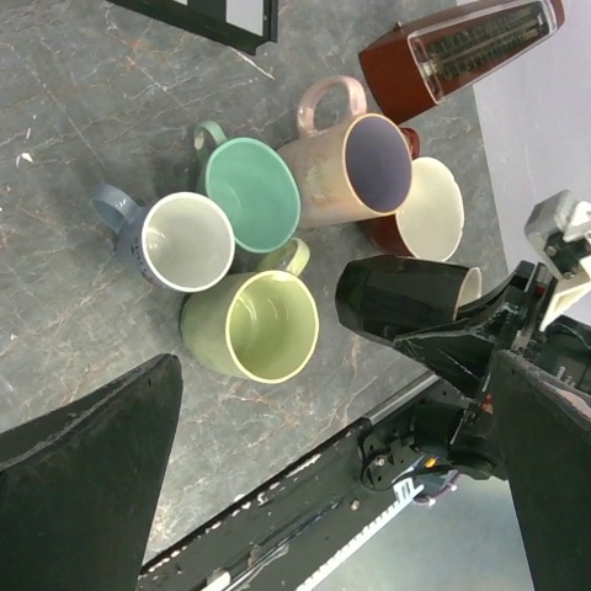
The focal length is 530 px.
- Depth estimate for the black cup, please. Round it.
- About 43 centimeters
- What's the left-right separation from the fingertips to the black cup? Round it.
- Right: 5 centimeters
